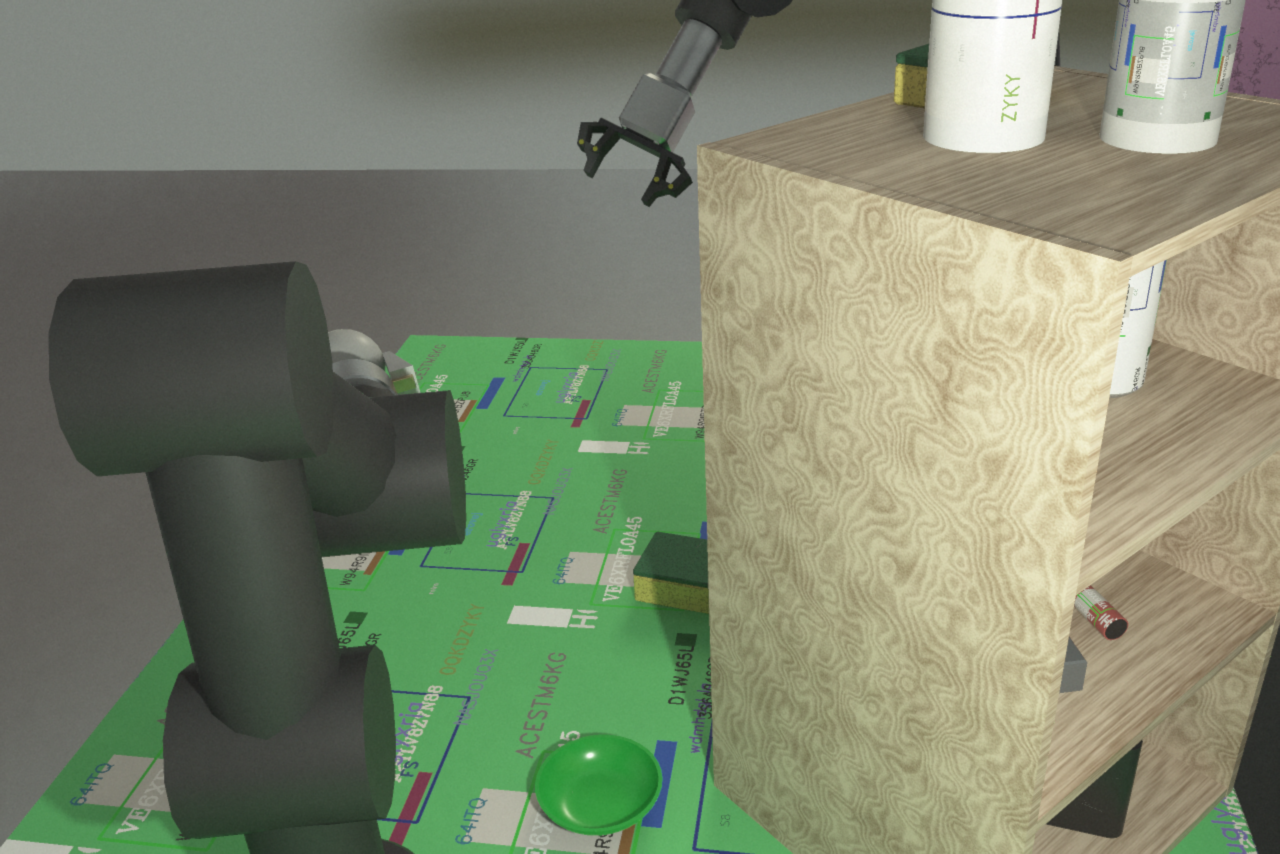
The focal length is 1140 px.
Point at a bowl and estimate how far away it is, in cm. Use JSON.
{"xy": [598, 784], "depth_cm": 88.7}
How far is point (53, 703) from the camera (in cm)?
230.1
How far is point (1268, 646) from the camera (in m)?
0.78
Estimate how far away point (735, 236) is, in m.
0.64
